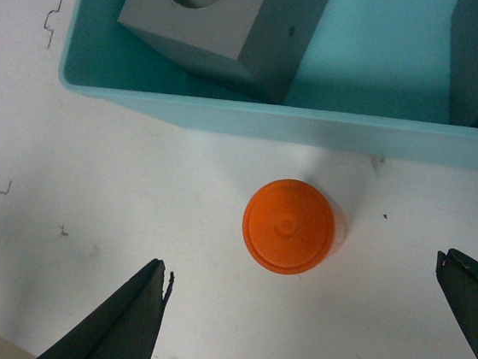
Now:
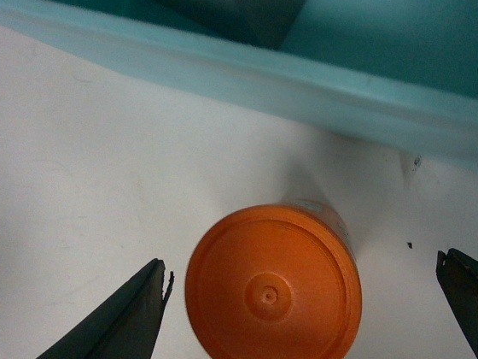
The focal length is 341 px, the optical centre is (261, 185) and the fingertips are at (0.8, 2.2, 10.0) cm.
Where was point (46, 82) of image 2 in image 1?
[132, 139]
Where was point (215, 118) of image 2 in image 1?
[246, 148]
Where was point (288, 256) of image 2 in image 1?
[294, 204]
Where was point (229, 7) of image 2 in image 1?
[248, 79]
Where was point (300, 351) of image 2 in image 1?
[304, 252]
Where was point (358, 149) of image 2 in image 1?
[342, 156]
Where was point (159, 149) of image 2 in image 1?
[211, 173]
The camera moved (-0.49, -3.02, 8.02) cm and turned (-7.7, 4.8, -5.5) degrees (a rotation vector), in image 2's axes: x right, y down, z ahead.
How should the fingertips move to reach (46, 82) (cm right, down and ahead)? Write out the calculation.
Same point in image 1: (132, 139)
Lens distortion: small
With the camera's turn undone = (132, 139) rotated by (7.7, -4.8, 5.5) degrees = (101, 74)
Disparity in x = 101 - 46 = 55 px
Pixels from centre = 101 - 261 = -160 px
Depth = (focal length × move right - pixels from centre × move ahead) / disparity = (341 × (-0.49) - (-160) × 8.02) / 55 = (-167.09 - (-1283.2)) / 55 = 1116.11 / 55 = 20.3 cm
Right of the camera ≈ -13.0 cm
Down from the camera ≈ -6.2 cm
Offset = (right, down, depth) - fingertips = (-13.0, -6.2, 20.3) - (0.8, 2.2, 10.0) = (-13.8, -8.4, 10.3) cm
Between the fingers? no
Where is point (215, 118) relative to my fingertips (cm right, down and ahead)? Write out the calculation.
Same point in image 1: (246, 148)
Lens distortion: small
With the camera's turn undone = (246, 148) rotated by (7.7, -4.8, 5.5) degrees = (222, 98)
Disparity in y = 98 - 118 = -20 px
Pixels from centre = 98 - 185 = -87 px
Depth = (focal length × move down - pixels from centre × move ahead) / disparity = (341 × (-3.02) - (-87) × 8.02) / (-20) = (-1029.82 - (-697.74)) / (-20) = -332.08 / (-20) = 16.6 cm
Right of the camera = (x - centre x) × depth / focal length = (215 - 261) × 16.6 / 341 = -2.2 cm
Down from the camera = (y - centre y) × depth / focal length = (118 - 185) × 16.6 / 341 = -3.3 cm
Offset = (right, down, depth) - fingertips = (-2.2, -3.3, 16.6) - (0.8, 2.2, 10.0) = (-3.0, -5.5, 6.6) cm
Between the fingers? no
